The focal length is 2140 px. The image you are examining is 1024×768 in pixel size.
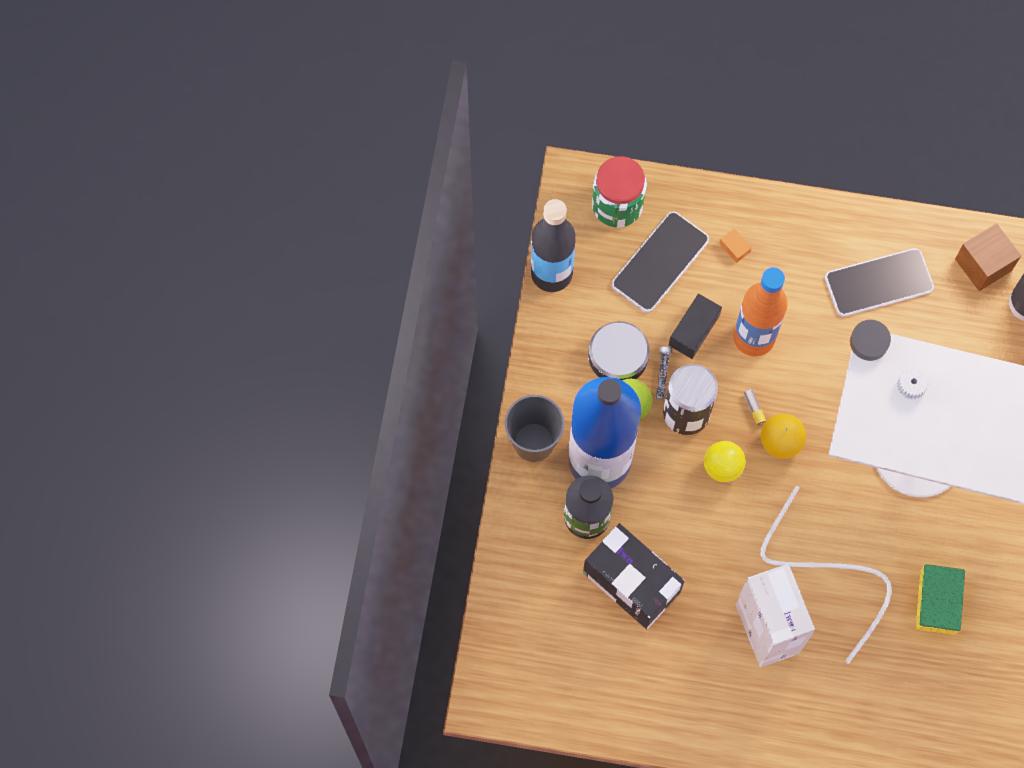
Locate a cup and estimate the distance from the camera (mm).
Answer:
(534, 426), 2988 mm

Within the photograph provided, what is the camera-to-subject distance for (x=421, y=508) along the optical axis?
335.5 centimetres

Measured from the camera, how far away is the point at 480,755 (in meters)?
3.724

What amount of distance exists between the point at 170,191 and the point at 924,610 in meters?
1.811

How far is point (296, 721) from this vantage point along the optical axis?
3.742 meters

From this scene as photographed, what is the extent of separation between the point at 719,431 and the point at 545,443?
244 mm

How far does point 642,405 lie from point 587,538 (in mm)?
198

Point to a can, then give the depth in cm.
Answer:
[619,351], 299.0 cm

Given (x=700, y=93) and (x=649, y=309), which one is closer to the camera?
(x=649, y=309)

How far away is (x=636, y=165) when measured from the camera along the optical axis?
301.1cm

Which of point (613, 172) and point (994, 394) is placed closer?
point (994, 394)

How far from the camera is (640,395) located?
2.950 meters

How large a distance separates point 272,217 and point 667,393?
4.426 ft

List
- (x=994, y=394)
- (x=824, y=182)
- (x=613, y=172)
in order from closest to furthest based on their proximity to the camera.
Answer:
(x=994, y=394) → (x=613, y=172) → (x=824, y=182)

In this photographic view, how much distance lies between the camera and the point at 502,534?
115.90 inches

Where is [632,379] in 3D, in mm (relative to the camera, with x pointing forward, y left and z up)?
(2969, -167, 6)

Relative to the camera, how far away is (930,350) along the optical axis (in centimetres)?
283.5

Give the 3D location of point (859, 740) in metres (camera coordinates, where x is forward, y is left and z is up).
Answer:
(2.856, -0.463, -0.475)

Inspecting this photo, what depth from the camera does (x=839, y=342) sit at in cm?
303.2
